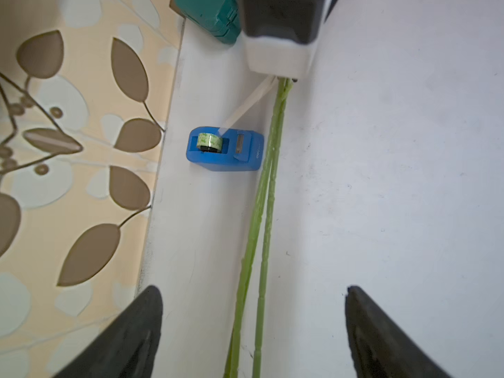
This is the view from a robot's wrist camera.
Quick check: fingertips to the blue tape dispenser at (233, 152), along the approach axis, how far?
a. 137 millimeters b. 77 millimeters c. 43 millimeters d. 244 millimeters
d
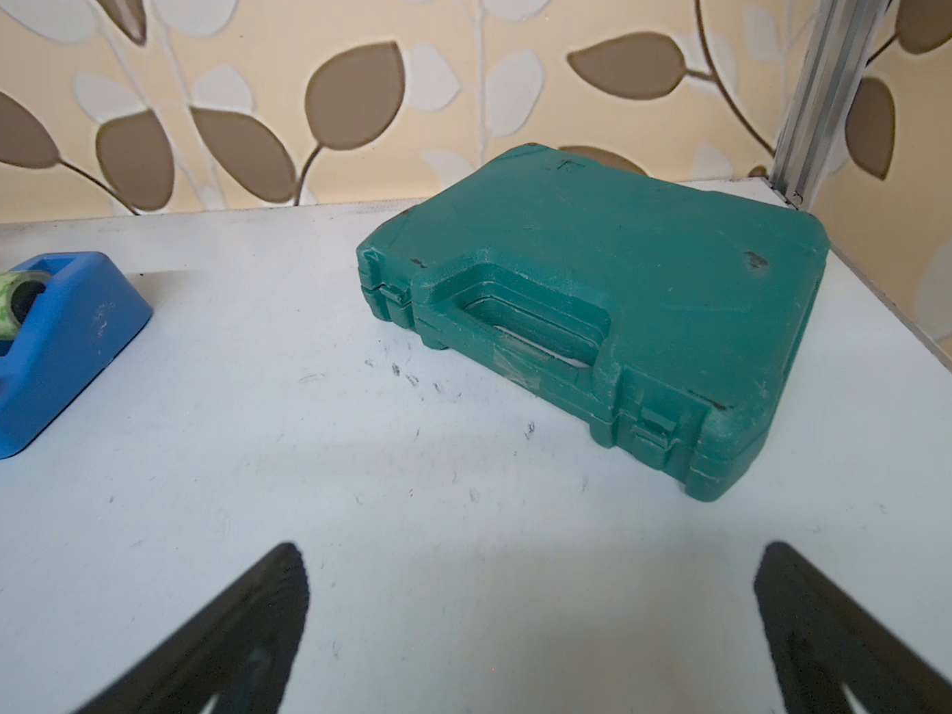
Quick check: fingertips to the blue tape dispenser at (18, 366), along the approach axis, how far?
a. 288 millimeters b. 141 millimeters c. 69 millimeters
b
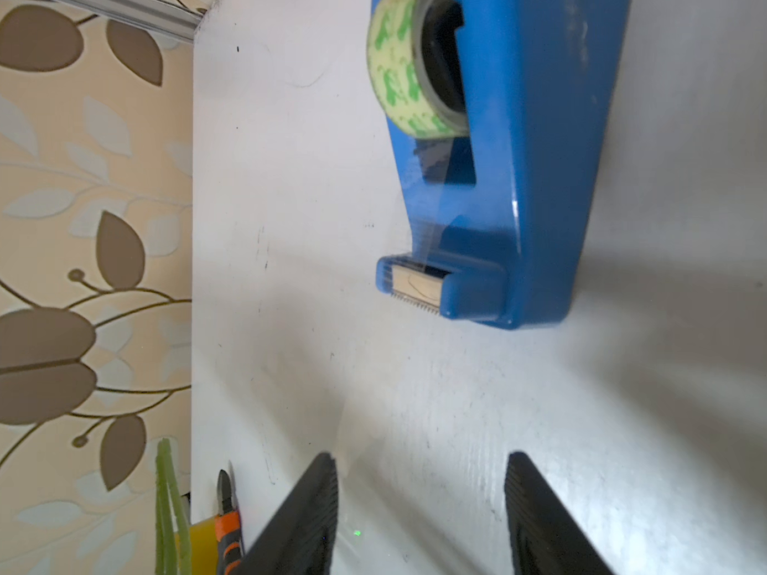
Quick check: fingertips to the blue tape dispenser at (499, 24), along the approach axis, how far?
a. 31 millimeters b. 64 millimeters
a
